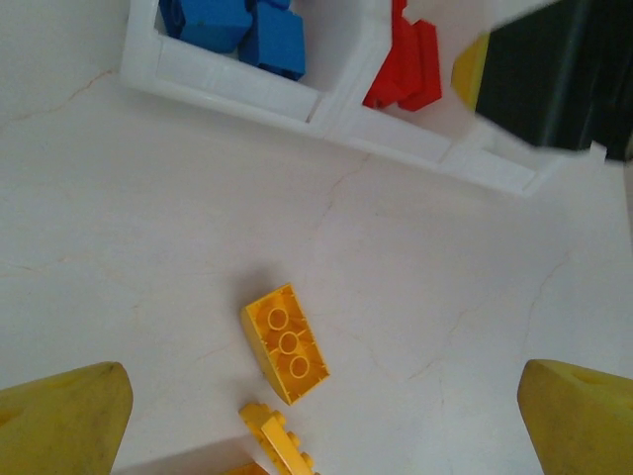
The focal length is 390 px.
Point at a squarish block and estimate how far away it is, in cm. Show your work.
Position in the image: (214, 25)
Edge pixels: (165, 26), (250, 26)
Apparent size = 250 - 165 = 85 px
Physical size: about 4.8 cm
Distance from the camera = focal length * physical size / apparent size = 390 * 4.8 / 85 = 22.0 cm
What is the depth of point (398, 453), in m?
0.289
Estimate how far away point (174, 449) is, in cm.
20.7
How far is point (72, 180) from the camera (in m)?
0.197
